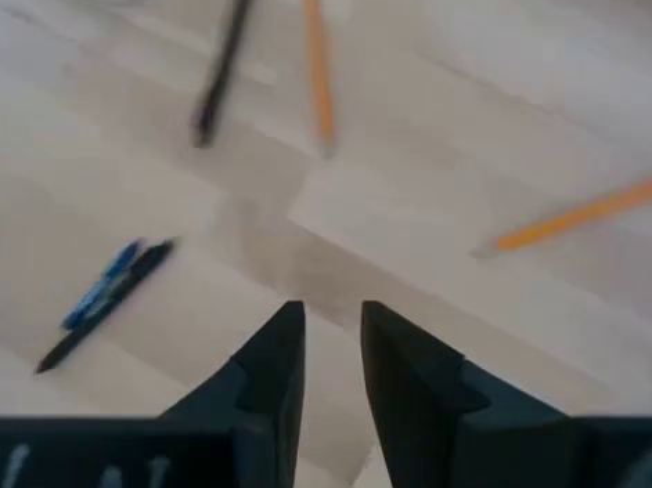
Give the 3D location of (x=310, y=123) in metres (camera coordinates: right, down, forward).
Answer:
(-0.011, -0.085, 0.318)

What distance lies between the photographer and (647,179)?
29.2 centimetres

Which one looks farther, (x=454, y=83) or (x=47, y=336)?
(x=47, y=336)

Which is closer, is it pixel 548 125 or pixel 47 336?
pixel 548 125

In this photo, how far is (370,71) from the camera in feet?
1.03

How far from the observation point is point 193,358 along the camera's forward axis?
32.1cm

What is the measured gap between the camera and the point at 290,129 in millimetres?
319

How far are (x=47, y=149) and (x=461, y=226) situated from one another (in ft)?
1.04

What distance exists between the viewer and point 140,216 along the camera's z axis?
0.33 meters

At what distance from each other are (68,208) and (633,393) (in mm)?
410

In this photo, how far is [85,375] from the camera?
12.97 inches

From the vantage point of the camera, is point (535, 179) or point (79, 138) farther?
point (79, 138)

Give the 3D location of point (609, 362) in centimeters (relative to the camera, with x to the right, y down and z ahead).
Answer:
(17.6, 7.4, 29.1)

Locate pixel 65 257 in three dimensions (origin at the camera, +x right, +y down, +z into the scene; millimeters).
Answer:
(-201, 11, 335)

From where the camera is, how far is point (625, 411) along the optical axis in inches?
11.36

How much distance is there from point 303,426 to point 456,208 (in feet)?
0.59

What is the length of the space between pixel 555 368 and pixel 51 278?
364 millimetres

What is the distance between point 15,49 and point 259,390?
0.41 m

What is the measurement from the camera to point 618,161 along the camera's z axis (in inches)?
11.59

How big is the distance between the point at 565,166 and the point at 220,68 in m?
0.25

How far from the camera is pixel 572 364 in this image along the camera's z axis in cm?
29.3
